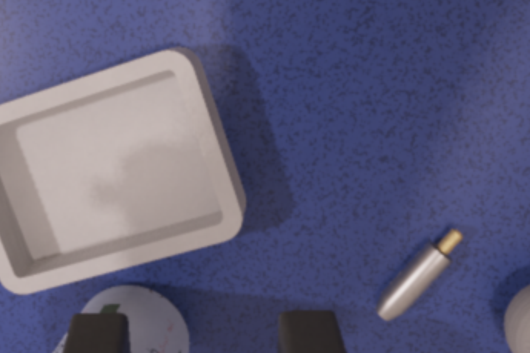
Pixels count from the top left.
<question>Along the gripper's forward direction, how far do the fingertips have left to the tray located at column 100, row 172? (Unit: centimetres) Answer in a sentence.</question>
<answer>The fingertips would draw level with the tray located at column 100, row 172 after a forward move of 14.1cm.</answer>
<question>State whether the plug located at column 417, row 277 appears left or right of the gripper. Answer in a sentence.</question>
<answer>From the hand's current position, the plug located at column 417, row 277 is to the right.</answer>
<question>How much approach distance remains between the fingertips and the plug located at column 417, row 277? (Unit: centimetres) Answer in a sentence.</question>
<answer>Projected onto the approach axis, the distance from the fingertips to the plug located at column 417, row 277 comes to 10.5cm.</answer>
<question>whats the distance to the point at column 369, row 350 from the gripper fingers
(Unit: centimetres) Answer in a sentence.</question>
<answer>The point at column 369, row 350 sits 16.8cm from the gripper's fingertips.</answer>
<question>Camera view: the tray located at column 100, row 172 left or right of the gripper? Answer in a sentence.</question>
<answer>Relative to the end effector, the tray located at column 100, row 172 falls on the left.</answer>
